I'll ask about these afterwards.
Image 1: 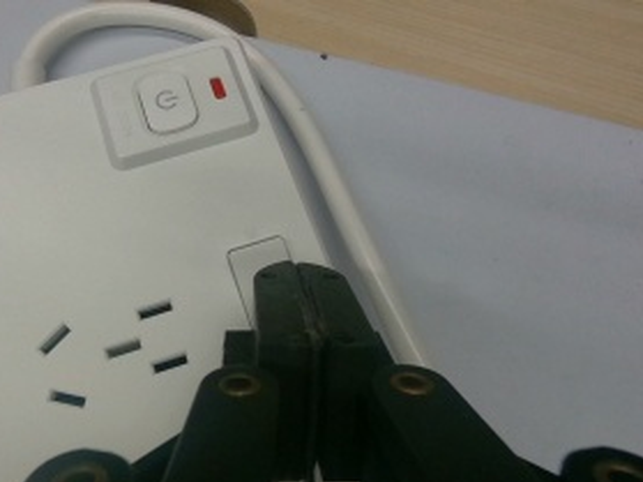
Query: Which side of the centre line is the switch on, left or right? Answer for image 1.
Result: Left.
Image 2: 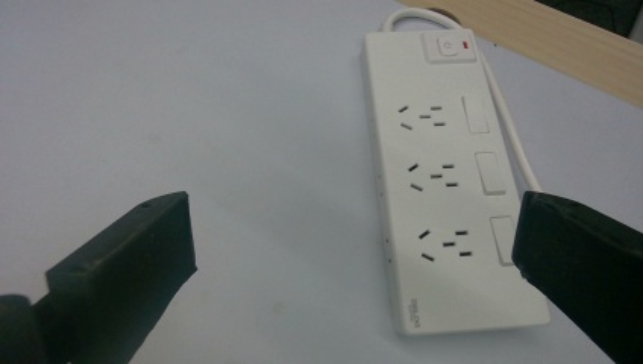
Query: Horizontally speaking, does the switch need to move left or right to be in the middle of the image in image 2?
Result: Left.
